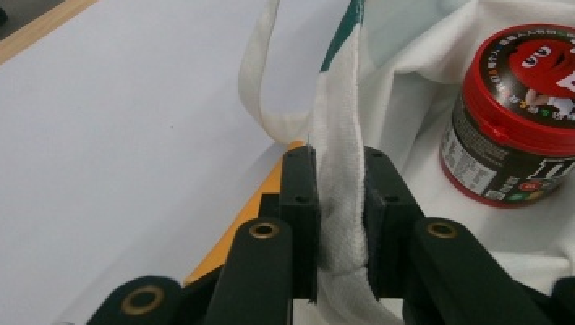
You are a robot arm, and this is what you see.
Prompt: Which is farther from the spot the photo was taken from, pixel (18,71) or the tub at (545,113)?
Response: pixel (18,71)

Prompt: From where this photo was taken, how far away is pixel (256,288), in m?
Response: 0.057 m

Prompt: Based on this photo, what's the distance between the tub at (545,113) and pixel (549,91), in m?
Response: 0.011 m

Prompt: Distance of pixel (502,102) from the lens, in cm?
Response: 14.1 cm

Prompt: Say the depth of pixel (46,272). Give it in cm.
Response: 21.3 cm

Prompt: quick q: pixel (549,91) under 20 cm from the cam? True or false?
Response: true

